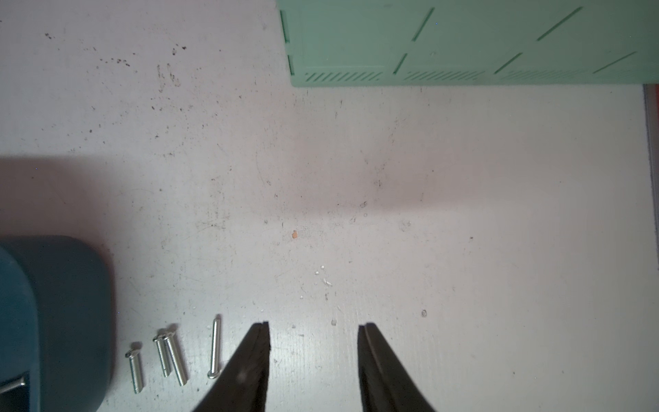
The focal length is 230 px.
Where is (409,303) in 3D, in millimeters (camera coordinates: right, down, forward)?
(78, 79, 199)

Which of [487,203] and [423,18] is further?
[487,203]

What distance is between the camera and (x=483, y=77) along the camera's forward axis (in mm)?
192

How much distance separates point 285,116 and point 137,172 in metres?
0.135

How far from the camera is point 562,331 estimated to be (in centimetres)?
20.2

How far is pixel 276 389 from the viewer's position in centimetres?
19.6

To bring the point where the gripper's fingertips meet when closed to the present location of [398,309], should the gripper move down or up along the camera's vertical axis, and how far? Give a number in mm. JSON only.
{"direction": "down", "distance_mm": 33}

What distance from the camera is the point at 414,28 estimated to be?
0.451 ft

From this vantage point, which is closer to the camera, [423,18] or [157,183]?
[423,18]

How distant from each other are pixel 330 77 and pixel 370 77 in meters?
0.033

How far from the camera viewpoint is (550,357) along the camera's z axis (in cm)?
20.2

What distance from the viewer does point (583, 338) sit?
0.202 metres

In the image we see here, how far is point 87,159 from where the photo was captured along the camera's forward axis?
0.197 m

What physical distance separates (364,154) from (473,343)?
181mm

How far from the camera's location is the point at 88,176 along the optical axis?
0.645 ft

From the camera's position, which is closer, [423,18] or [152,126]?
[423,18]

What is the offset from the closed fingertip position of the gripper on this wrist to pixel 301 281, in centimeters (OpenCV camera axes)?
(-1.5, 1.0, 10.3)

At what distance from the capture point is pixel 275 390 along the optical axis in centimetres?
19.6

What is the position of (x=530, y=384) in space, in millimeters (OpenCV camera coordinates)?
(185, 146, 201)

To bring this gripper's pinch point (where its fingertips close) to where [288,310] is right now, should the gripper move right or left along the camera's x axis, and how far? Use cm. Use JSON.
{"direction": "left", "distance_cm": 2.7}

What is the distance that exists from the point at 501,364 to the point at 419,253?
0.116 m

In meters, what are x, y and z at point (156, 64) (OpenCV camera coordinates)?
(-0.140, -0.114, 0.199)

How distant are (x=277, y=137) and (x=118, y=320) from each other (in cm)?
19.7

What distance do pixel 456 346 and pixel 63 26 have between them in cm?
42.7

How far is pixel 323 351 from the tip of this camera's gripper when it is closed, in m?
0.121
